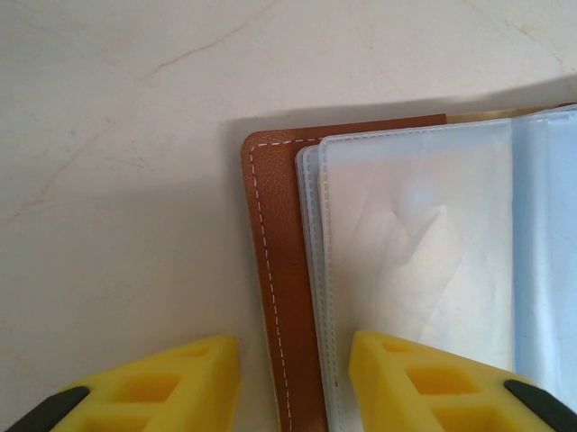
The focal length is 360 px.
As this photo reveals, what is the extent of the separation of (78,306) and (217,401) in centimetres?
4.0

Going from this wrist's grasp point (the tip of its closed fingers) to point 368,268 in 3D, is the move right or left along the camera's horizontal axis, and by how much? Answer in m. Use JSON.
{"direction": "right", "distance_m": 0.020}

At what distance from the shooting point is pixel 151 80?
0.278 ft

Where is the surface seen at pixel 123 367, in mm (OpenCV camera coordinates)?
(-33, 31, 71)

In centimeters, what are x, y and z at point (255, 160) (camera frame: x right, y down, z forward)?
(-0.8, -1.4, 8.8)

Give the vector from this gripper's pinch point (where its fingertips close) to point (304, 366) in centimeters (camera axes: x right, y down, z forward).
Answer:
(0.3, 0.5, 0.0)

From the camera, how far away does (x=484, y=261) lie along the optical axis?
0.347 feet

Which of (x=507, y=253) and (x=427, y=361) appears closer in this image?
(x=427, y=361)

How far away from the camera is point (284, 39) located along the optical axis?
0.093 meters

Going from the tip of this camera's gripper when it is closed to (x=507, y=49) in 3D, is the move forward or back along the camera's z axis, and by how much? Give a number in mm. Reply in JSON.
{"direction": "forward", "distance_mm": 19}

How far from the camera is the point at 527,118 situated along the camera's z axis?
10.3 centimetres

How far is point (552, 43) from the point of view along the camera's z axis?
0.384 ft

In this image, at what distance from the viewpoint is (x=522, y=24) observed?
0.113 m

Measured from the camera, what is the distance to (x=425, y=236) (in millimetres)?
99

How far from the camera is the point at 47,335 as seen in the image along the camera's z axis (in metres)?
0.081

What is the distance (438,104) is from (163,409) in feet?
0.344

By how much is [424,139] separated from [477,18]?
0.157 feet

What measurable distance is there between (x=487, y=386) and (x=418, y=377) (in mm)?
13

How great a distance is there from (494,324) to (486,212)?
35 mm

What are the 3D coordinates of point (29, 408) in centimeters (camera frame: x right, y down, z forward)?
(-6.0, 4.5, 8.1)

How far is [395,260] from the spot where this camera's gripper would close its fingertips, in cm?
3.6

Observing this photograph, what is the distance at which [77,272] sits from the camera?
8.2 centimetres

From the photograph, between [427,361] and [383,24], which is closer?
[427,361]

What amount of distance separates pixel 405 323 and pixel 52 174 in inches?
3.84
